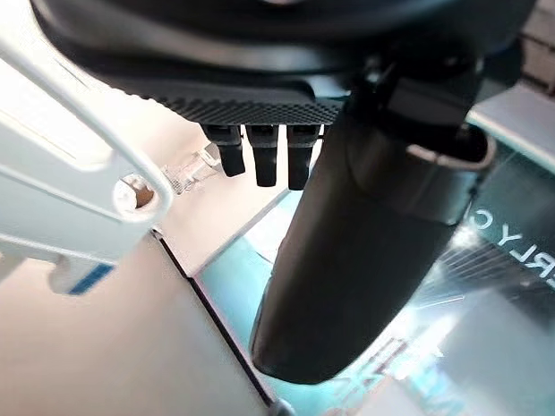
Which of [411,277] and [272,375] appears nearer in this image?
[411,277]

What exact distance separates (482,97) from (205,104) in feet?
0.201

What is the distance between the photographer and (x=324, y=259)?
2.35 inches

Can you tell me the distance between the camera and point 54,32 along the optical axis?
0.051 metres

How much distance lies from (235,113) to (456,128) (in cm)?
5.4

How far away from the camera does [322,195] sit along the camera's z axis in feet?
0.194

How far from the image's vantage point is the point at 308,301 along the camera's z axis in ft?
0.209

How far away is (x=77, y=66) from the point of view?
5.7 centimetres

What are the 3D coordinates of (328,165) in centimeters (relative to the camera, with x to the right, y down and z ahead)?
(1.1, -0.9, 5.8)

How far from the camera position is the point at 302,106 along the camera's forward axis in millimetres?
69

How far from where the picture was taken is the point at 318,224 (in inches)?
2.36

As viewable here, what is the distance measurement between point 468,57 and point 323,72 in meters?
0.025

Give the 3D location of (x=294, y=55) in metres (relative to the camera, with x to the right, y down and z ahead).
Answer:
(0.003, -0.028, 0.051)

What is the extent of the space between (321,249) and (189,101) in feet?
0.159

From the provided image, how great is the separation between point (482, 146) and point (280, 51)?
0.041m

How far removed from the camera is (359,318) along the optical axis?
6.0 cm

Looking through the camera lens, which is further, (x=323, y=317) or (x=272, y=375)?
(x=272, y=375)

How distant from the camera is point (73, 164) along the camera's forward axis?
400 mm

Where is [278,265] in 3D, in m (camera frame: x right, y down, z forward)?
(0.000, 0.016, 0.074)

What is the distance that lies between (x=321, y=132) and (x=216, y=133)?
49 mm
